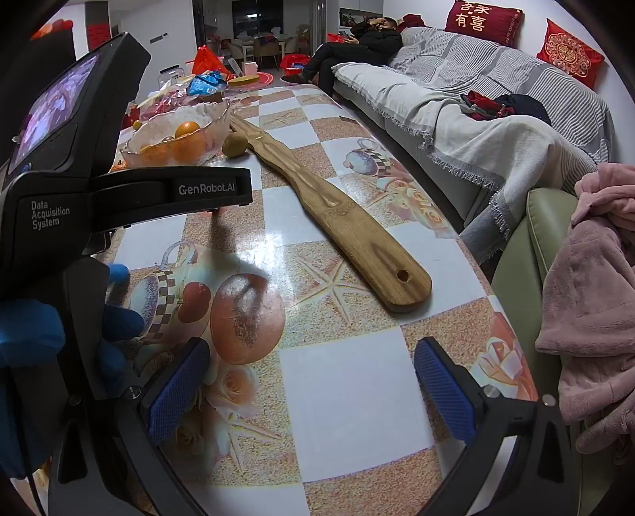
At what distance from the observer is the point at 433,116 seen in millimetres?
725

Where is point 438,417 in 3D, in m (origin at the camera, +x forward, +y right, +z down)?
(0.090, 0.060, 0.070)

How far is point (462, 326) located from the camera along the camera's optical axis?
11.3 cm

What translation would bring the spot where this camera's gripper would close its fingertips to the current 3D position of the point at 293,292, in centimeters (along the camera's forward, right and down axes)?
(0.5, -1.1, -2.5)

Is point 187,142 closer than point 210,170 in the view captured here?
No

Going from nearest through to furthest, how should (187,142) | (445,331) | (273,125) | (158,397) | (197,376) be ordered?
1. (158,397)
2. (197,376)
3. (445,331)
4. (187,142)
5. (273,125)

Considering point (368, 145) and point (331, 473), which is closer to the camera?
point (331, 473)

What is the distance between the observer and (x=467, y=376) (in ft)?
0.23

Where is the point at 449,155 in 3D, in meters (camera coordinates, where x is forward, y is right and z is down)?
(0.677, 0.473, -0.397)

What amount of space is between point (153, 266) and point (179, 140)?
4.49 inches

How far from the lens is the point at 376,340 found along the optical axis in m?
0.12

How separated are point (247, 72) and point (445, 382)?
161.4cm

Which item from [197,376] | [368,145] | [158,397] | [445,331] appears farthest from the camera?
[368,145]

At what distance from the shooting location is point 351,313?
0.13 metres

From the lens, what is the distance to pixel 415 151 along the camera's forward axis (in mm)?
941

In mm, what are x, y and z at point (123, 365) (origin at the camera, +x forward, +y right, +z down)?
(88, -94, 47)

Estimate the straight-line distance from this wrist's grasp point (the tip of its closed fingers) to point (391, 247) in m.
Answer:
0.07

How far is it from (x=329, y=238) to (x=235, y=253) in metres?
0.06

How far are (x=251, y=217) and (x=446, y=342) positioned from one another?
0.15 meters

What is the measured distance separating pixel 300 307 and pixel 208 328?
0.05 m

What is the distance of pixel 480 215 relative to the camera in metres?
0.59

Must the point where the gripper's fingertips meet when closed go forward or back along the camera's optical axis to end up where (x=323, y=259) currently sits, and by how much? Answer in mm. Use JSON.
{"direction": "forward", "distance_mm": 18}

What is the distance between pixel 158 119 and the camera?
217 millimetres

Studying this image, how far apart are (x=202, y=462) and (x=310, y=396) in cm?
6.4

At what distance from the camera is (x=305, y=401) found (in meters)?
0.10

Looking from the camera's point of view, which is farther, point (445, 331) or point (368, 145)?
point (368, 145)

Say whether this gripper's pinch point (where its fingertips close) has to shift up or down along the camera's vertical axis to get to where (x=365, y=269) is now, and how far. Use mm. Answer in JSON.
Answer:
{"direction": "up", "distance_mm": 37}
